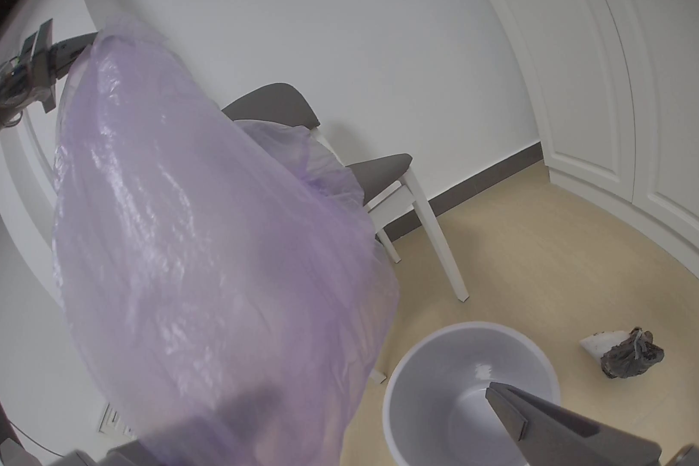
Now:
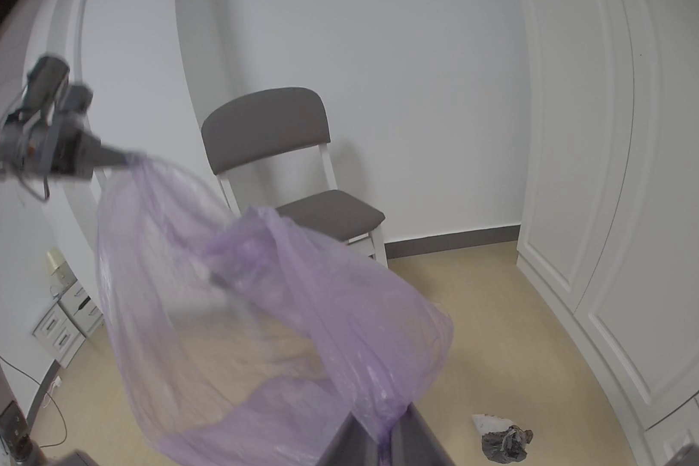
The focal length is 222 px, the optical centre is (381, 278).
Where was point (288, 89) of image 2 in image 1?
[259, 90]
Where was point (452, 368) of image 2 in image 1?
[537, 302]
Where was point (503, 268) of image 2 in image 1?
[539, 190]
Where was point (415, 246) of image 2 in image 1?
[443, 202]
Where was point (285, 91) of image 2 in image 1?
[257, 92]
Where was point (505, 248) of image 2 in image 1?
[532, 170]
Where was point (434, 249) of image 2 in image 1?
[462, 198]
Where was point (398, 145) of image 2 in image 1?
[388, 106]
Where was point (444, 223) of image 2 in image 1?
[463, 168]
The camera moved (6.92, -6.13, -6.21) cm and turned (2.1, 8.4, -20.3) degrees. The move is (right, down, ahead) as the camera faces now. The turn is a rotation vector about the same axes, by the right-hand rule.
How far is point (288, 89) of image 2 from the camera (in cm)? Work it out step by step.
Match in image 1: (259, 90)
Lens distortion: too large to triangulate
Depth ~ 52.1 cm
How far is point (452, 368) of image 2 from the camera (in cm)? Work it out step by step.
Match in image 1: (537, 302)
Lens distortion: too large to triangulate
Depth ~ 61.0 cm
